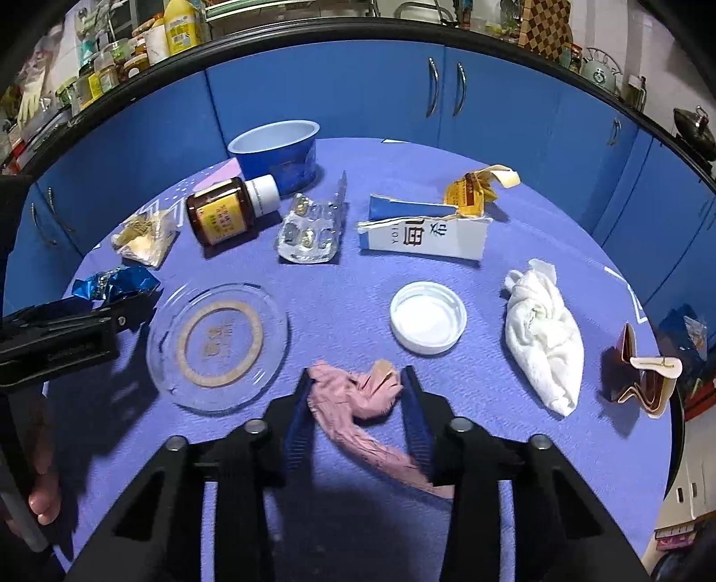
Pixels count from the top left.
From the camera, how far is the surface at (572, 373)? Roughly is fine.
10 cm.
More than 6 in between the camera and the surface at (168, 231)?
Yes.
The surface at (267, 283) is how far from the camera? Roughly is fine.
17 cm.
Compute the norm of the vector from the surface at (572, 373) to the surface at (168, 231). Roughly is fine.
31 cm.
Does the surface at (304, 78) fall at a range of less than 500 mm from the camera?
Yes.
